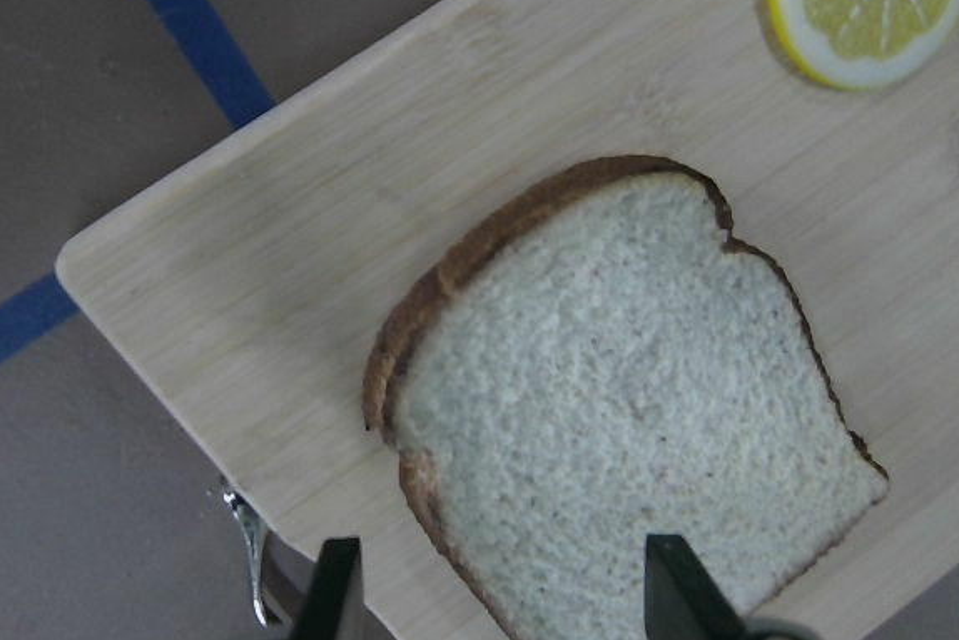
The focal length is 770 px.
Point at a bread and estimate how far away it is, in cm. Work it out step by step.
Position in the image: (598, 378)
Edge pixels: (443, 552), (788, 283)
Size in the image = √((788 - 443)² + (552 - 283)²) = 437 px
True size ≈ 10.1 cm
Depth = focal length × true size / size in the image = 770 × 10.1 / 437 = 17.8 cm
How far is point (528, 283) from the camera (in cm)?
16.3
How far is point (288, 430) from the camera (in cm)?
16.9
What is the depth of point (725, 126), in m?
0.179
